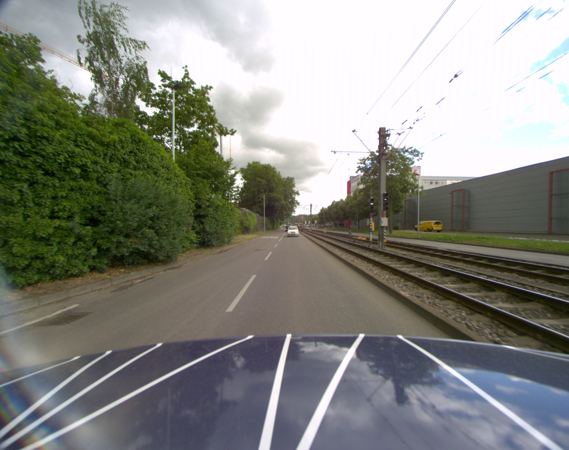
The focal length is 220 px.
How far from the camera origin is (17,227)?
4.51 meters

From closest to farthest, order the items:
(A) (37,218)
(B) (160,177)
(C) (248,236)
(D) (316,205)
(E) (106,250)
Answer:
(A) (37,218) < (E) (106,250) < (B) (160,177) < (C) (248,236) < (D) (316,205)

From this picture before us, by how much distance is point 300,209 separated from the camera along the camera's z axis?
59.3m

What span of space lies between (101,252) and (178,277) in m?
2.27

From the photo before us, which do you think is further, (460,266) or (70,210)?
(460,266)

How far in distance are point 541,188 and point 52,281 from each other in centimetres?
4411

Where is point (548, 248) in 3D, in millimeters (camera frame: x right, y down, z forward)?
(17040, 1497, 13520)

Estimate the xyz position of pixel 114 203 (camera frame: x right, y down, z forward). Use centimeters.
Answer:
(-478, -59, 617)

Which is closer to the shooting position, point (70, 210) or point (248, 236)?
point (70, 210)

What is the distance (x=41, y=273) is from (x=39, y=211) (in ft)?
4.52

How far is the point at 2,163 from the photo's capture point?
429cm

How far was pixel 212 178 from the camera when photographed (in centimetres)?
1445

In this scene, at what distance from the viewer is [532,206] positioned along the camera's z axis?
27.5m

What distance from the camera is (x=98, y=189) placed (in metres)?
6.16

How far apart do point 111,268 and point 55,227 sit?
216cm

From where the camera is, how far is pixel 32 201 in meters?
4.86

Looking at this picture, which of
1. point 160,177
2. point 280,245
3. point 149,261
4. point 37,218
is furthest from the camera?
point 280,245

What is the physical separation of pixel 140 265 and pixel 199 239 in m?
5.04

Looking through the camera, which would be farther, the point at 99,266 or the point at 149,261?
the point at 149,261

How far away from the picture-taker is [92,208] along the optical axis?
5.82m

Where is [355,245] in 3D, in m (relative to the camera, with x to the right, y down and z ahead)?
(5.00, 1.47, 15.03)

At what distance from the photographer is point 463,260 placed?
9.78m

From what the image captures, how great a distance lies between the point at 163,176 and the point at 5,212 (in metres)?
4.41
